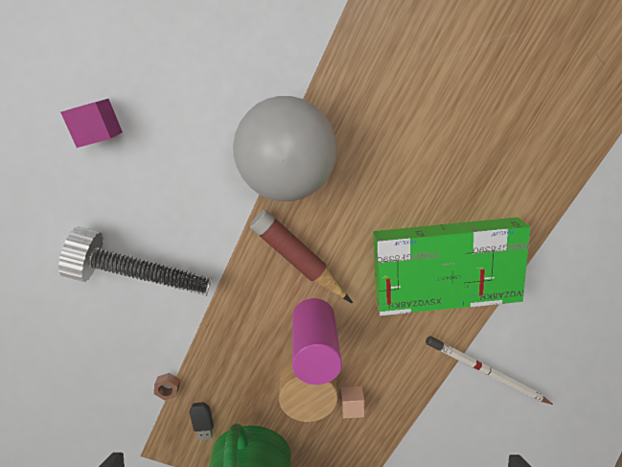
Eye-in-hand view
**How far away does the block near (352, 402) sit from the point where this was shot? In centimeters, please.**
~40 cm

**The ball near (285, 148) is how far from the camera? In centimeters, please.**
~27 cm

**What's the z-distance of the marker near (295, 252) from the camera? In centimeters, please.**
~35 cm

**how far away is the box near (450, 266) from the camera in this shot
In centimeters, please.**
~35 cm

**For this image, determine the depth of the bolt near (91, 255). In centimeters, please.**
~34 cm

